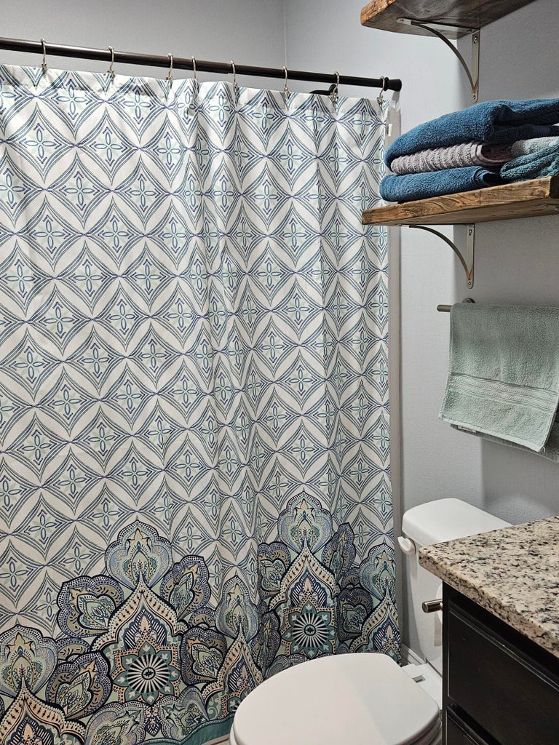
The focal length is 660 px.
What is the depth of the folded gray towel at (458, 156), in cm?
142.3
